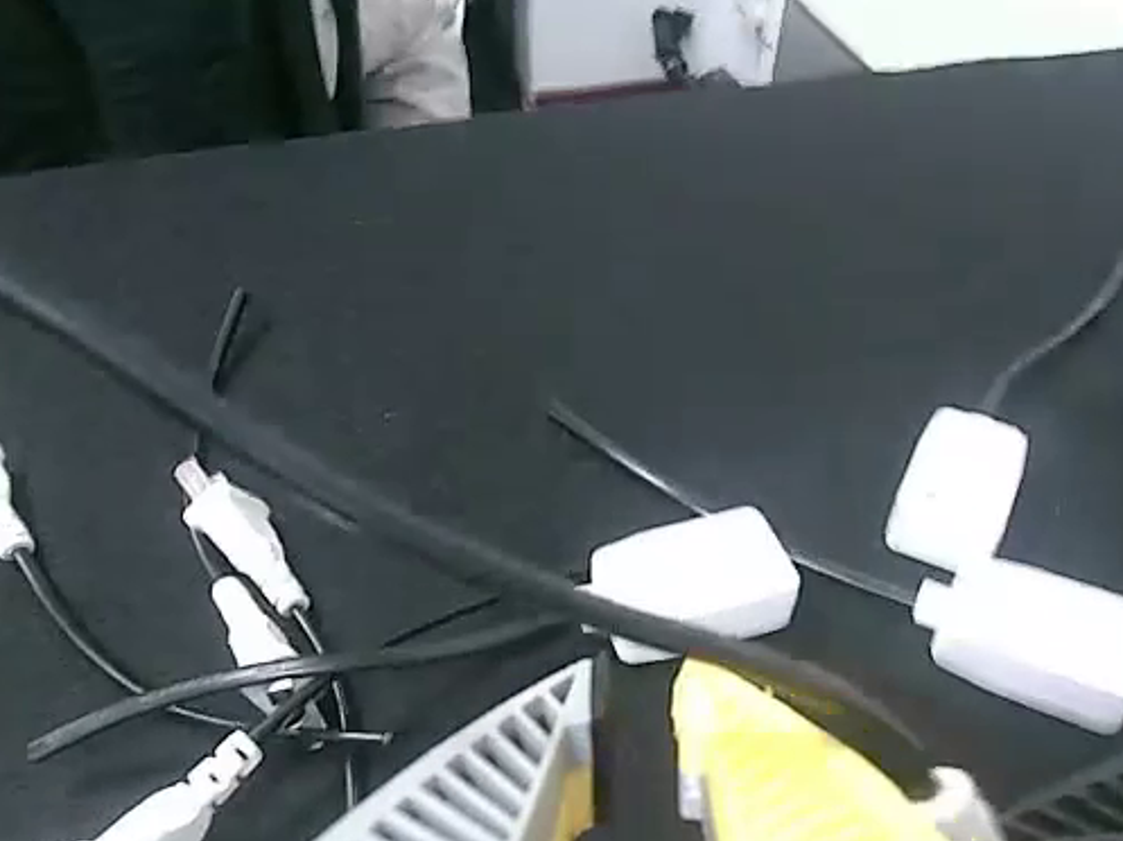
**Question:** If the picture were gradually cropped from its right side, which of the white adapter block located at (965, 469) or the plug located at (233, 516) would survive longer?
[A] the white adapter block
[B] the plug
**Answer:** B

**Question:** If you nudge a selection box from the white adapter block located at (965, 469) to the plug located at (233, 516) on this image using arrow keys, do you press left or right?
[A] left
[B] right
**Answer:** A

